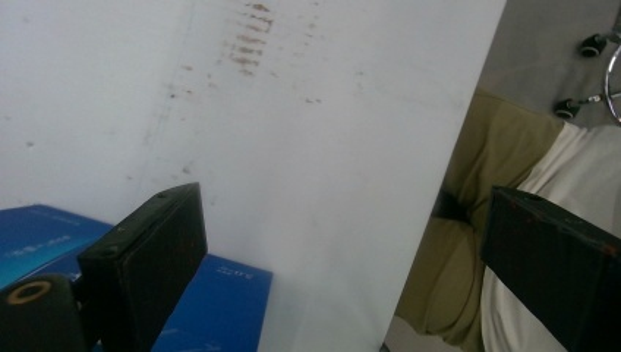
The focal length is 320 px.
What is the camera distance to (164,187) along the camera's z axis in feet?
1.06

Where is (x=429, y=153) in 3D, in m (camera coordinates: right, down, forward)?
(0.127, -0.025, 0.339)

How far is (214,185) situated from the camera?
0.33m

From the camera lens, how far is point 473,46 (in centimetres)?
33.6

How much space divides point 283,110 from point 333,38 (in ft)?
0.29

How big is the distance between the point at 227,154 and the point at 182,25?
0.445 ft

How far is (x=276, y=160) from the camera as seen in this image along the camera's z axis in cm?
32.9

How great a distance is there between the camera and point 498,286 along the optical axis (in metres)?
0.42

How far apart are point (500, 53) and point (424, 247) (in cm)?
86.2

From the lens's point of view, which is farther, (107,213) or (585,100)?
(585,100)

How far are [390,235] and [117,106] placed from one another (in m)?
0.31

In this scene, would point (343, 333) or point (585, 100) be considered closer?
point (343, 333)

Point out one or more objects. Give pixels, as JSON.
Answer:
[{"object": "box", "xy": [220, 301]}]

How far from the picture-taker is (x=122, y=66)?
1.033ft

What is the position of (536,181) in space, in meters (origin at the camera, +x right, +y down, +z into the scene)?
(0.314, 0.006, 0.438)

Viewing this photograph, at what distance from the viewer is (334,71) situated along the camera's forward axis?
327 mm

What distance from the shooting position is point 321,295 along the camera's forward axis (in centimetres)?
34.0
